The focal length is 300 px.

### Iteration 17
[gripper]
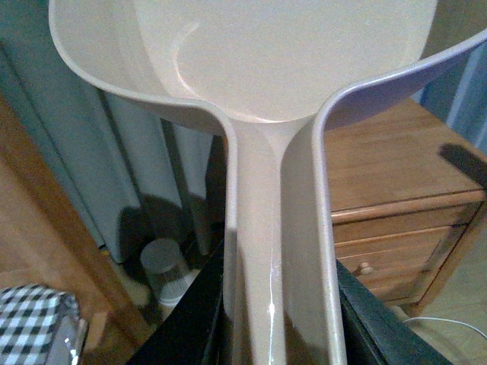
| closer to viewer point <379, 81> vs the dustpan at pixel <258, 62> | point <379, 81> |
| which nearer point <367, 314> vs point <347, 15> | point <367, 314> |

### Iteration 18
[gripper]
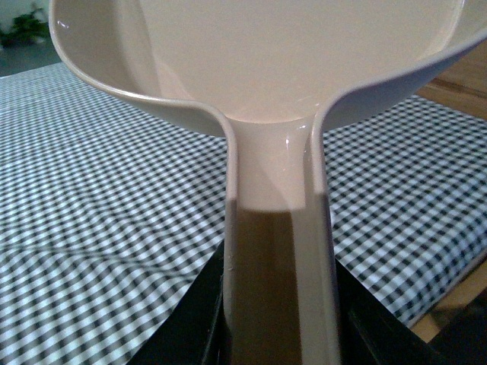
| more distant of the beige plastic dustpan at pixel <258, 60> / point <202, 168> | point <202, 168> |
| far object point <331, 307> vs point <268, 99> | point <268, 99> |

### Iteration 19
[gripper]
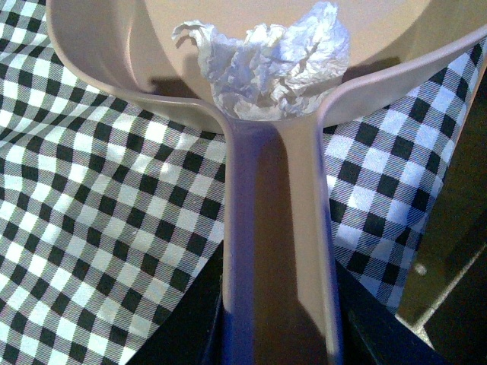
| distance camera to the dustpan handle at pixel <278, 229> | 89mm |
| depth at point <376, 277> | 150mm |
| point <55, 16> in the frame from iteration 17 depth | 137mm |

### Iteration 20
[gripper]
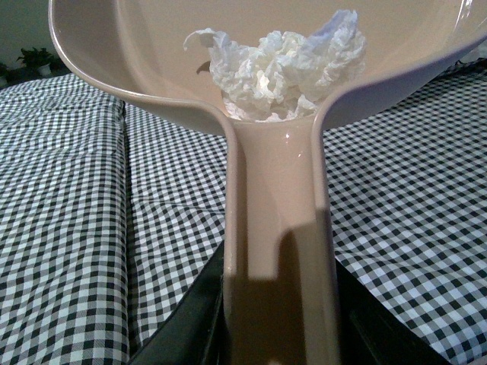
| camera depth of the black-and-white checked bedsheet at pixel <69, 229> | 485mm |

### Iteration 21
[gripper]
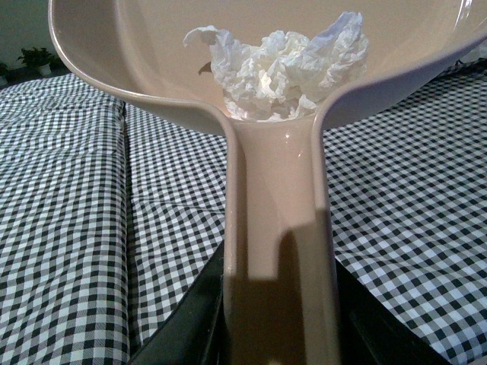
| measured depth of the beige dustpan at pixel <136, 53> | 186mm |
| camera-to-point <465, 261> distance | 419mm |
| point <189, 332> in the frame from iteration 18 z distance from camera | 63mm |
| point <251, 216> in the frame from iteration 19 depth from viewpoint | 88mm |
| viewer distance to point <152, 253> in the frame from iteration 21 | 518mm |
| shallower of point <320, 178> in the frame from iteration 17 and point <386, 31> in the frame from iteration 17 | point <320, 178> in the frame from iteration 17 |
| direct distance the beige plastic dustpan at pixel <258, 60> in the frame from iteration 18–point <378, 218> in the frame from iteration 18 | 358mm |
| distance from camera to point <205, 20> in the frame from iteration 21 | 182mm |
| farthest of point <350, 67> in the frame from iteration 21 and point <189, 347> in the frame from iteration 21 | point <350, 67> in the frame from iteration 21 |
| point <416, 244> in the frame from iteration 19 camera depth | 164mm |
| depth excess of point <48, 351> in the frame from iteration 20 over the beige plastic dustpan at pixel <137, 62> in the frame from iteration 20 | 152mm |
